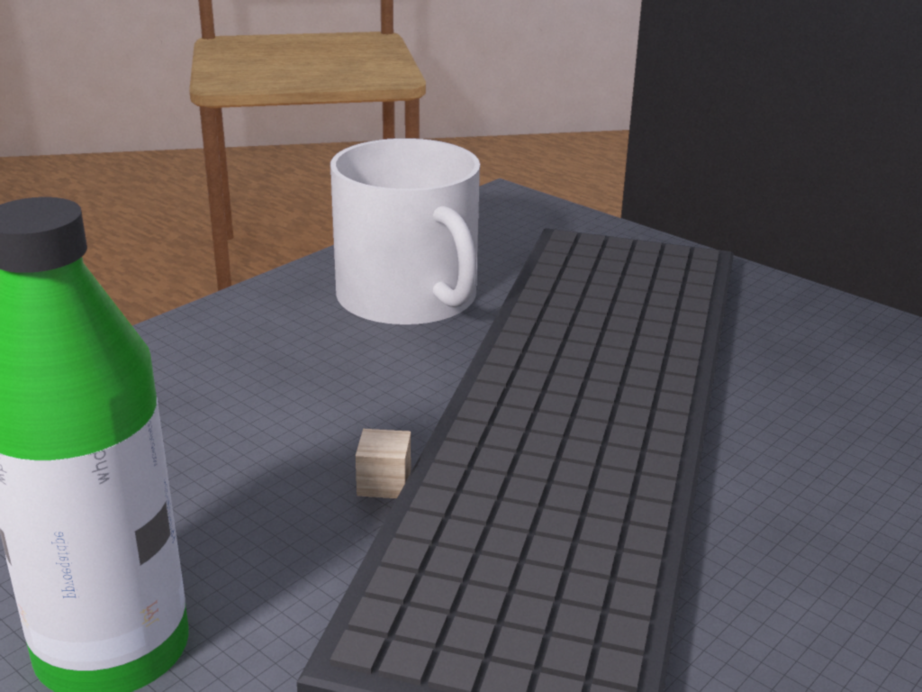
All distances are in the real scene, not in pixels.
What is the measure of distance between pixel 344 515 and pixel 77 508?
0.160 meters

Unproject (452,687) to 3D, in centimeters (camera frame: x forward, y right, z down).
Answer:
(39.8, -0.3, 12.3)

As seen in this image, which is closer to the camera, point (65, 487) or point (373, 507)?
point (65, 487)

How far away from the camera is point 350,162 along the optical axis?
2.267ft

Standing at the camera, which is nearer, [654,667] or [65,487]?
[65,487]

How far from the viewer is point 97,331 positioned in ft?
1.174

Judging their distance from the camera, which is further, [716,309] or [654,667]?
[716,309]

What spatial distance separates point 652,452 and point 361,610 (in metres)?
0.172

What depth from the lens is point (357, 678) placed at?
40.5 cm

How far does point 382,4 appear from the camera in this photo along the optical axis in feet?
7.759

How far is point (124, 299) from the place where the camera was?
2289 millimetres

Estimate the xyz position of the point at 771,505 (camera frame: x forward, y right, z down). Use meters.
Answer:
(0.521, 0.146, 0.075)

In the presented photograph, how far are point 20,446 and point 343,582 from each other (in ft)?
0.529

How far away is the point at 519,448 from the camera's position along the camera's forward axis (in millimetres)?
535

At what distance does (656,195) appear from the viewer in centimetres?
103.9

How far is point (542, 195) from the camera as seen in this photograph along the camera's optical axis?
85.8cm

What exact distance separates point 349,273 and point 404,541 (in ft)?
0.796

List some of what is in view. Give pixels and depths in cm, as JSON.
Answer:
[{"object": "bottle", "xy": [81, 467], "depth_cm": 36.3}, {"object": "block", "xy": [383, 462], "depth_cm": 51.2}]
